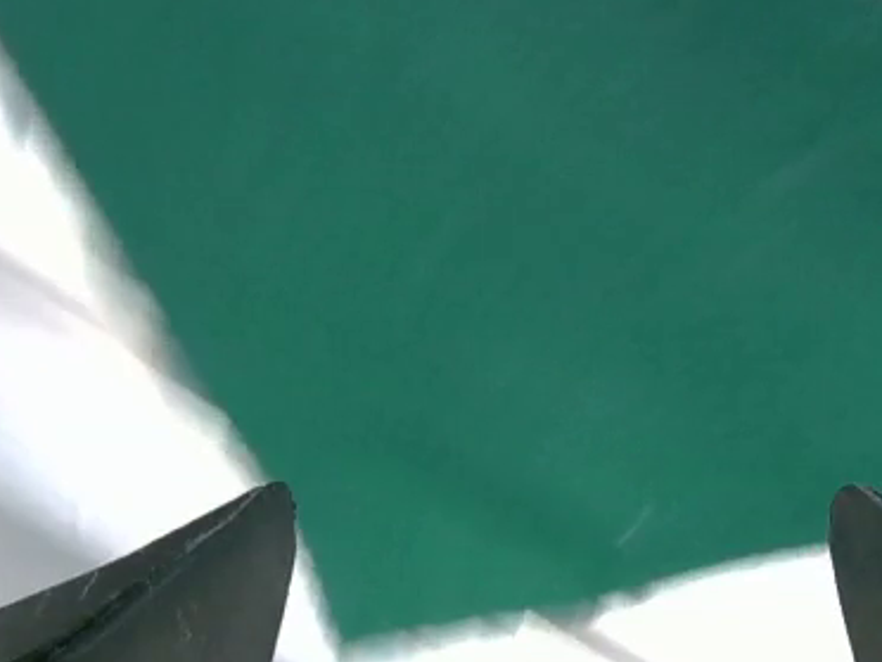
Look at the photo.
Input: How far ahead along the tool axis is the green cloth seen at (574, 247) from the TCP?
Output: 0.121m
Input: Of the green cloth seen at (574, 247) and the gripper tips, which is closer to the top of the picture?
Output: the green cloth seen at (574, 247)
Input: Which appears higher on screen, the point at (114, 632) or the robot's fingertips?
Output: the robot's fingertips
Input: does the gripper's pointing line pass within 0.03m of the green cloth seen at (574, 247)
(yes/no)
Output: no
